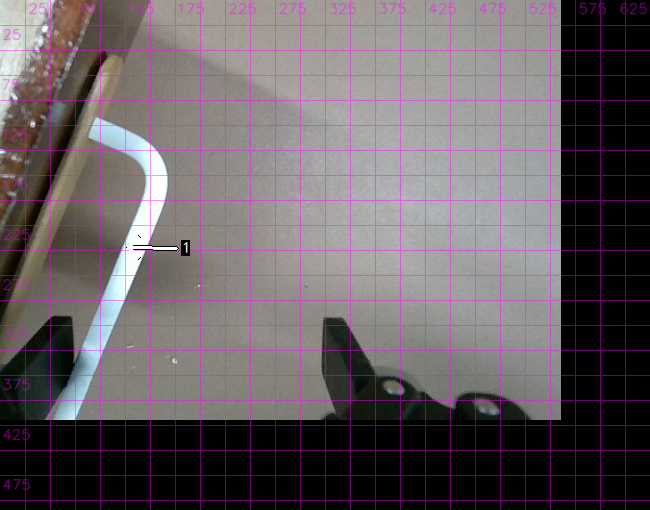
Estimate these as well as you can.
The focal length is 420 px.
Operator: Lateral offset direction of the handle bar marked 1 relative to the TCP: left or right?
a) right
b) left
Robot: b
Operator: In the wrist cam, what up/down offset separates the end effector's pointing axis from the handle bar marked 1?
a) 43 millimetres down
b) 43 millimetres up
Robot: b
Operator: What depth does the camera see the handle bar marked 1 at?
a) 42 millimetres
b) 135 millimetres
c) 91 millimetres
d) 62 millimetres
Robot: b
